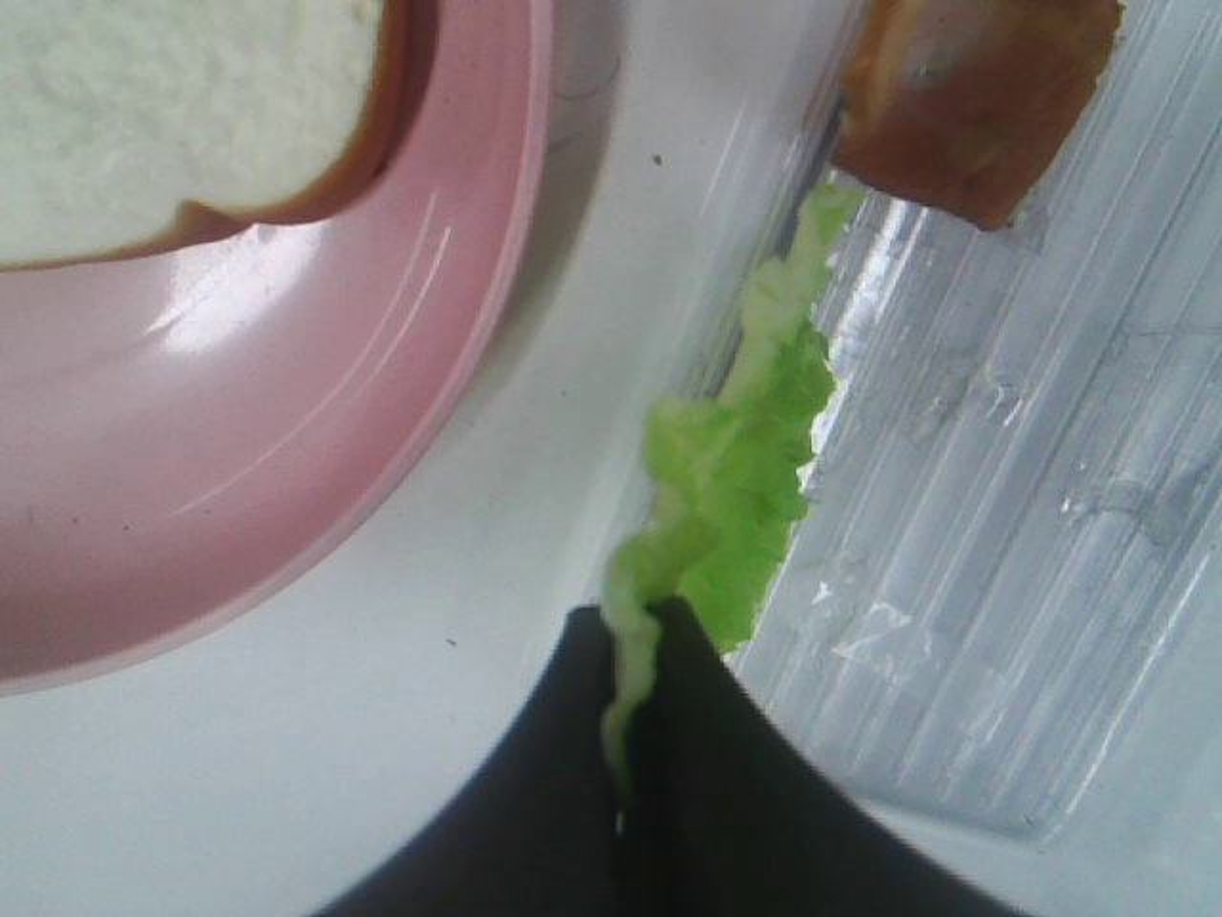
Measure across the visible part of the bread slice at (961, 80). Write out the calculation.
True span ≈ 3.9 cm
Endpoints: (858, 42), (1074, 123)
Span in pixels = √((1074 - 858)² + (123 - 42)²) = 231 px
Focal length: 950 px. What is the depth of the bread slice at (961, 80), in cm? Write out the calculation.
Distance = focal length · true span / span in pixels = 950 · 3.9 / 231 = 16.0 cm
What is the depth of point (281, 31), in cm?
13.6
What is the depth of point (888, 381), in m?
0.185
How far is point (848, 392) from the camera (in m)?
0.185
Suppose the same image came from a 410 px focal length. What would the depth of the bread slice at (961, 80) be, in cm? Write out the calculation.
Distance = focal length · true span / span in pixels = 410 · 3.9 / 231 = 6.9 cm
